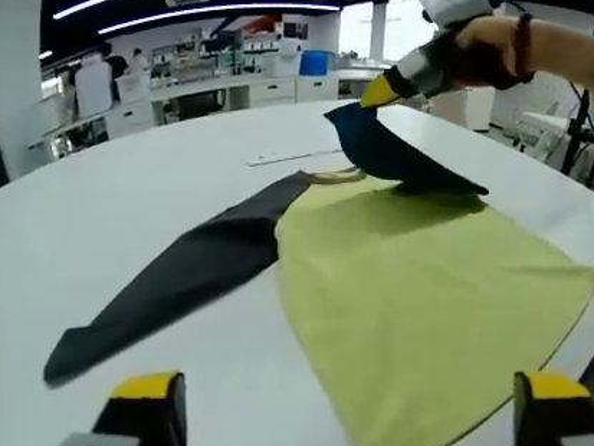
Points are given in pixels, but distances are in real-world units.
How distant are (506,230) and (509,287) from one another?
0.13 metres

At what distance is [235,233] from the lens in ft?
1.18

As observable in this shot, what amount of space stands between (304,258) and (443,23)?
0.29 metres

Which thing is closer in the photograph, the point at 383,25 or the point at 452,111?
the point at 452,111

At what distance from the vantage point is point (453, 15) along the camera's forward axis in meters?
0.22

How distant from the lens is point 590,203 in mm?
439

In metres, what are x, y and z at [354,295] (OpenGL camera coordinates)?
(0.053, -0.067, -0.273)

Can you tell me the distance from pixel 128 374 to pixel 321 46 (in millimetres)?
7588

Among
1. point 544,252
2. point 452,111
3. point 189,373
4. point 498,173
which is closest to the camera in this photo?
point 189,373

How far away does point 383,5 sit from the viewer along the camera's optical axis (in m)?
5.27

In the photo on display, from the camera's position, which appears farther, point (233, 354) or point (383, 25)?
point (383, 25)

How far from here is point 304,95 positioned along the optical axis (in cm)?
246.8

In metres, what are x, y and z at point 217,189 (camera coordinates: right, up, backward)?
(-0.133, 0.057, -0.495)

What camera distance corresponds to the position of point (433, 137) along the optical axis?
0.76 m

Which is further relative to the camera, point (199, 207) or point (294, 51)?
point (294, 51)

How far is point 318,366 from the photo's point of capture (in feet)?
0.70

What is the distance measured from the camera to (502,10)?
3.09m

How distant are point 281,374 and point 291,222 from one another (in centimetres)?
19.6

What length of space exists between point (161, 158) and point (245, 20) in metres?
6.75

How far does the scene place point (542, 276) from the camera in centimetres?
26.7

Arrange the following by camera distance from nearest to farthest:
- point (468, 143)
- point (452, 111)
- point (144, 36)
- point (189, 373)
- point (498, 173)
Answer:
point (189, 373)
point (498, 173)
point (468, 143)
point (452, 111)
point (144, 36)

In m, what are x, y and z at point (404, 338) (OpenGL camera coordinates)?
(0.087, -0.095, -0.226)

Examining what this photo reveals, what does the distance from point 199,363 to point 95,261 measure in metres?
0.24
